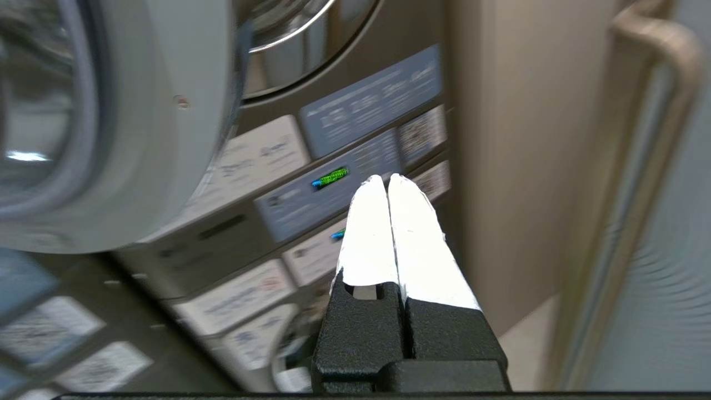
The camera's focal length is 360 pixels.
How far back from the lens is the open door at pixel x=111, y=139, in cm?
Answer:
22.8 cm
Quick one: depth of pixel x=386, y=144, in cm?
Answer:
70.3 cm
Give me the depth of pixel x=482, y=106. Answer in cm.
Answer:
79.3 cm
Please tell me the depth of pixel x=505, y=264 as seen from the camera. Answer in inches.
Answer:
48.7 in
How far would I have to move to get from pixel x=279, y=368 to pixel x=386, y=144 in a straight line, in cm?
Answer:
58.1 cm
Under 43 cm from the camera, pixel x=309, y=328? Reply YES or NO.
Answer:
NO
